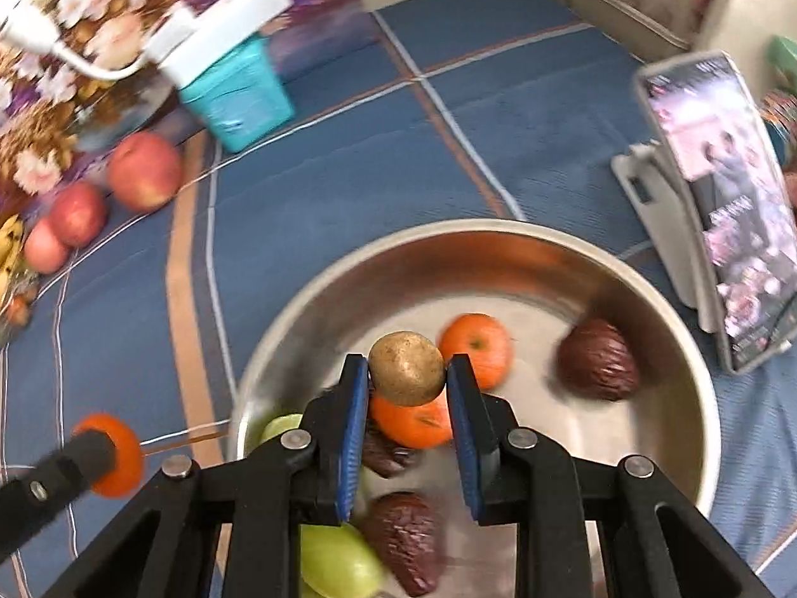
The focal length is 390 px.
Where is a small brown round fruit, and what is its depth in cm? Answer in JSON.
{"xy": [406, 363], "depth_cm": 11.1}
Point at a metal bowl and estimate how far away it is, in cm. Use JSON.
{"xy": [536, 278], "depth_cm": 18.7}
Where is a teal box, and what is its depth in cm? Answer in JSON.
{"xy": [237, 97], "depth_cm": 27.4}
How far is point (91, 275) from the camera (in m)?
0.30
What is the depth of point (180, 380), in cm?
22.5
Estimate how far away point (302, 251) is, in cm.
24.0
